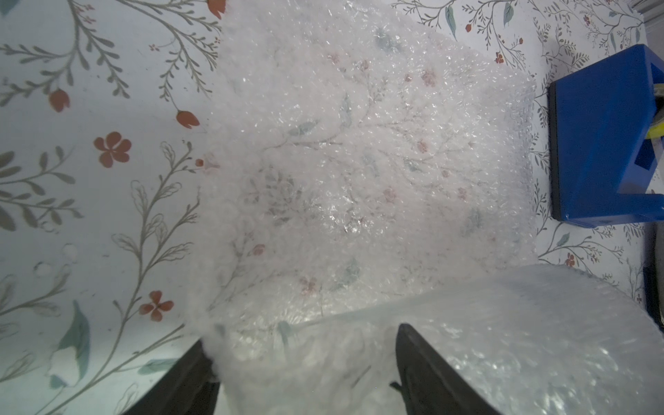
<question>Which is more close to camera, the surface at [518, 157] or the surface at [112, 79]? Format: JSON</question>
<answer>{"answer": "surface at [112, 79]"}</answer>
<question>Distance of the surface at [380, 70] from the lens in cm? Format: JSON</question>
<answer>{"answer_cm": 17.8}</answer>
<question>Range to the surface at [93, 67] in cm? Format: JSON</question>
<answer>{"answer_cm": 12.1}</answer>
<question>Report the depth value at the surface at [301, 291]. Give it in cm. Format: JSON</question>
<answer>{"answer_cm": 14.6}</answer>
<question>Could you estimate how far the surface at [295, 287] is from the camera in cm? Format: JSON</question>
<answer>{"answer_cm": 14.5}</answer>
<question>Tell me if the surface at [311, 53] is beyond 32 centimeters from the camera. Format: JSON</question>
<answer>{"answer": false}</answer>
